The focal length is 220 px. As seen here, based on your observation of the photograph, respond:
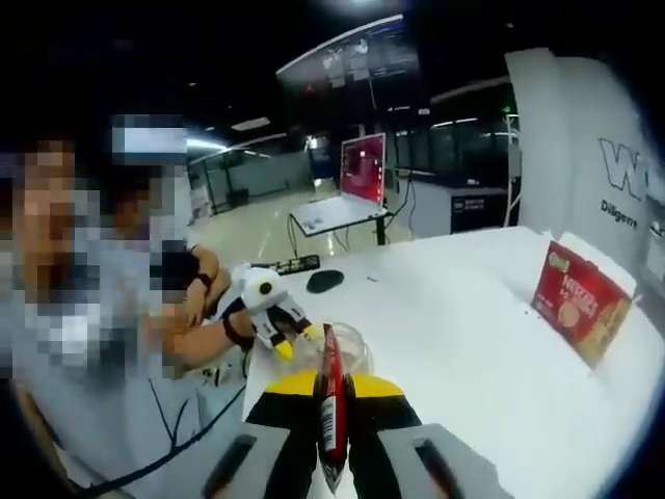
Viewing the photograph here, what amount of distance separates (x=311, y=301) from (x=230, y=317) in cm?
19.0

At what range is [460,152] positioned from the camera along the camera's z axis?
3046 mm

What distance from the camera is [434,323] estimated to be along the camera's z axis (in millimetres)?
384

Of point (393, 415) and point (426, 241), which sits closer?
point (393, 415)

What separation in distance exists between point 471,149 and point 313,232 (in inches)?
150.39

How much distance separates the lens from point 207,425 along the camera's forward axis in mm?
299

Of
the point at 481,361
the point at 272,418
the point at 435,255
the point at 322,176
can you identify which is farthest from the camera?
the point at 322,176

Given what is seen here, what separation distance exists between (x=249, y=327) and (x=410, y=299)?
0.348 m

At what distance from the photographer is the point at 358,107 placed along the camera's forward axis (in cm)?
51.6

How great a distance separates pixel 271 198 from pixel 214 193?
1.500 m

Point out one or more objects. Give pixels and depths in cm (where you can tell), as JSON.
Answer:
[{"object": "white table", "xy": [468, 343], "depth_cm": 32.2}, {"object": "thin red coffee pouch", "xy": [331, 411], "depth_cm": 7.8}, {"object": "cup", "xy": [343, 348]}]

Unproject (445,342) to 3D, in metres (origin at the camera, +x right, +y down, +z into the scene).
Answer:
(0.197, 0.129, 0.338)

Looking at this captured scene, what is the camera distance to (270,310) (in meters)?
0.371

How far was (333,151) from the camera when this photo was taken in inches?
171.30

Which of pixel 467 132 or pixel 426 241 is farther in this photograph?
pixel 467 132

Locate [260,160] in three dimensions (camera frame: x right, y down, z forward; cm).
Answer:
(-168.3, -250.1, 439.1)

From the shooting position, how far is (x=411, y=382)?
285 millimetres

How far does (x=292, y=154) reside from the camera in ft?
14.473
